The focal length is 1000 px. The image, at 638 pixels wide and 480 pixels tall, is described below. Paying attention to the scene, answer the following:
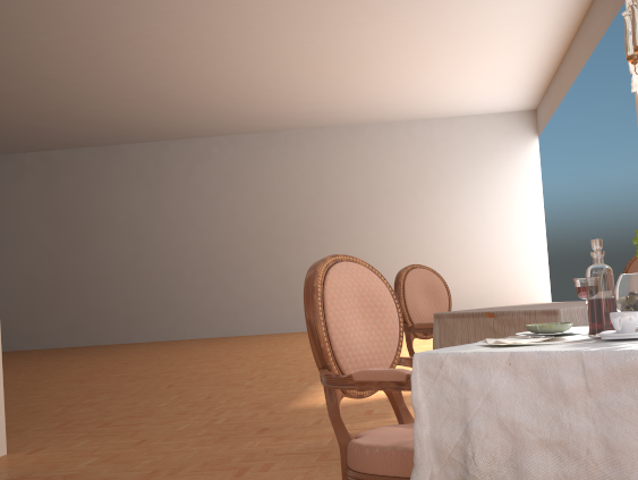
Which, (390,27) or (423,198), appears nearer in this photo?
(390,27)

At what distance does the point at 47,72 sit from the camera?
45.0ft

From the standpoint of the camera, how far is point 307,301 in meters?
2.75

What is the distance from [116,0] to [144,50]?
221cm

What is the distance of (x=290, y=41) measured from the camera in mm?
12849

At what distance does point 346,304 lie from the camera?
9.22ft

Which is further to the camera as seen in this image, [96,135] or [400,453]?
[96,135]

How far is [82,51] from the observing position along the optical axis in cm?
1272

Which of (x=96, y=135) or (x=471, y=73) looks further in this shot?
(x=96, y=135)

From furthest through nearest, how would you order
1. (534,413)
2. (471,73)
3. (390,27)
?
1. (471,73)
2. (390,27)
3. (534,413)

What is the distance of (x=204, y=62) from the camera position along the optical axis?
541 inches

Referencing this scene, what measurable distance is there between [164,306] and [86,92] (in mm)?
6151

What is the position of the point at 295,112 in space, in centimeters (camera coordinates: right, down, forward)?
(-42, -228, 1807)

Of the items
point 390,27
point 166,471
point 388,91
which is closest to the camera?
point 166,471

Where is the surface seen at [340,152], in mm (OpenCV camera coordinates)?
(429, -1728, 19873)

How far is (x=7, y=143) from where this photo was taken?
19416mm

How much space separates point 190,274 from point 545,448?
60.3 ft

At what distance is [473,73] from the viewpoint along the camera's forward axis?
15556 mm

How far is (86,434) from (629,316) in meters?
5.06

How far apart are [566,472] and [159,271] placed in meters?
18.6

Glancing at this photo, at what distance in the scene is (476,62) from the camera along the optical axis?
14831 mm

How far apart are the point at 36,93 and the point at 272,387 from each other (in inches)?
318

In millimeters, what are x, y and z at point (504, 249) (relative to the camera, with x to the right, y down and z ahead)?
(3607, 176, 19386)
